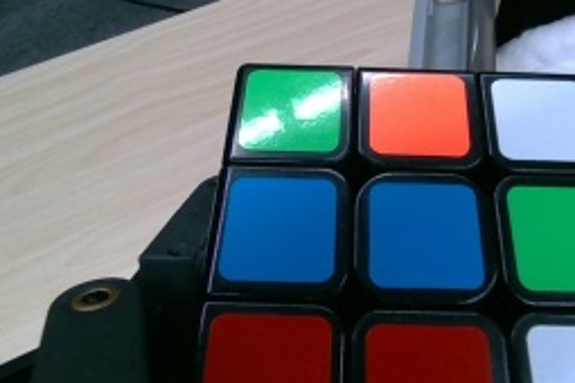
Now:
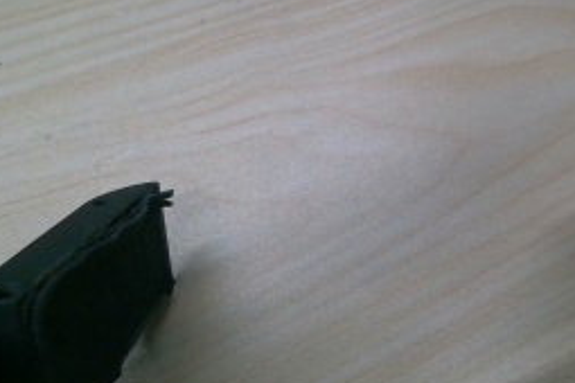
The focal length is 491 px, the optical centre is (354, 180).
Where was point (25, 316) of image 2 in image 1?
on the gripper
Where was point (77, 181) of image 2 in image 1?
out of view
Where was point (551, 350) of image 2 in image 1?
out of view
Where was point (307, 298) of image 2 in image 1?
out of view
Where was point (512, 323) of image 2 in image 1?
out of view
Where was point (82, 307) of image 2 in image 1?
on the gripper
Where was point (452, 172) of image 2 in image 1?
out of view
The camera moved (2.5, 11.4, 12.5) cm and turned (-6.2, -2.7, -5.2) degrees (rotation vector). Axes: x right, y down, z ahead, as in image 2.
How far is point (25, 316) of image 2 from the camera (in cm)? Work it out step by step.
In image 1: it moves with the camera, so can't triangulate
Depth ~ 5.6 cm
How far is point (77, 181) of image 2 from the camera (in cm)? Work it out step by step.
In image 1: out of view, so can't triangulate
Depth ~ 10.9 cm
